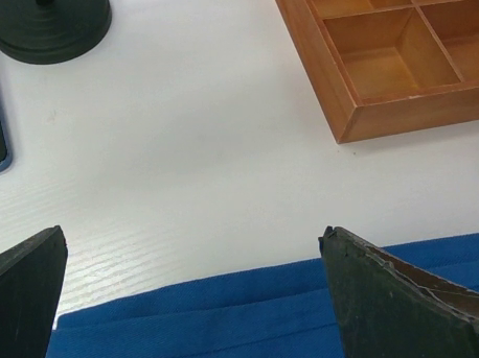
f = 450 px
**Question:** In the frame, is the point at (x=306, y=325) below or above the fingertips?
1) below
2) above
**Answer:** 1)

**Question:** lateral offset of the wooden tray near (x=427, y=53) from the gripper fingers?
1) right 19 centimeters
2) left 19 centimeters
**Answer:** 1)

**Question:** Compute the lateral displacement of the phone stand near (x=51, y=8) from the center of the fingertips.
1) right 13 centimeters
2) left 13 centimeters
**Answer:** 2)

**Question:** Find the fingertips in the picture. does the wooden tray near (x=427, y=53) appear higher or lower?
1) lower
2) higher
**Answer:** 2)

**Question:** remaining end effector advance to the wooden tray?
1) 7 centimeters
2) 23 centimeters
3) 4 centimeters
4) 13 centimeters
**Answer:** 2)

